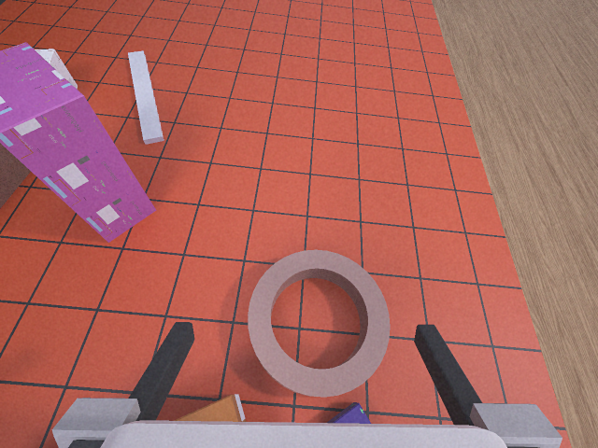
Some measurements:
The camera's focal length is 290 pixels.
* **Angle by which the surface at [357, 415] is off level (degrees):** 0
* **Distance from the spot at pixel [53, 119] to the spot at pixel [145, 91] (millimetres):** 221
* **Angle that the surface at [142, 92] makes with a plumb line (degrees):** 90
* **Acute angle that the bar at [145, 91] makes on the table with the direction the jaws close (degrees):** 68
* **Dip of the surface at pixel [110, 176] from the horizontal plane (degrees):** 90
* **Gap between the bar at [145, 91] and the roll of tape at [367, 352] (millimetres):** 202
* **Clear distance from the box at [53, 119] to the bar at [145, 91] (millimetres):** 43
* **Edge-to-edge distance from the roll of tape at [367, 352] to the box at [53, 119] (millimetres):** 130
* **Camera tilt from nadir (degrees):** 30
